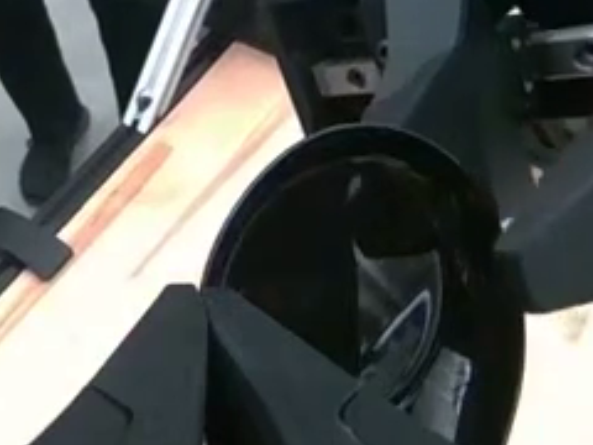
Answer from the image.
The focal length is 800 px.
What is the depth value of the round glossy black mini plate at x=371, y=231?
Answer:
Roughly 0.130 m
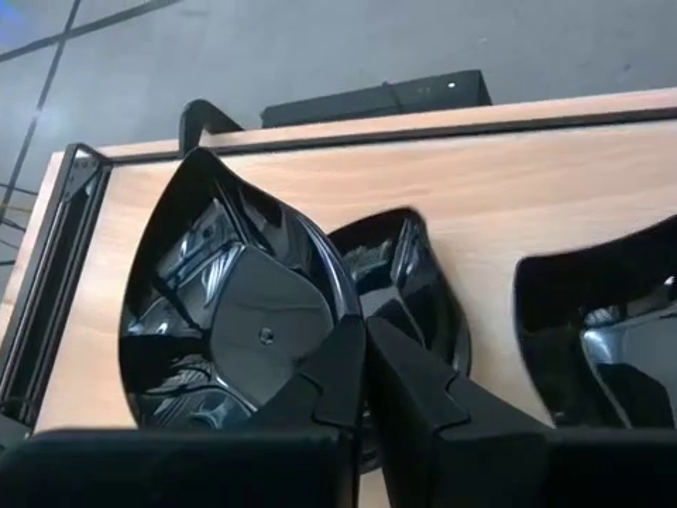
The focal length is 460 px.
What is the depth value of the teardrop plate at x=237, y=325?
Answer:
Roughly 0.129 m
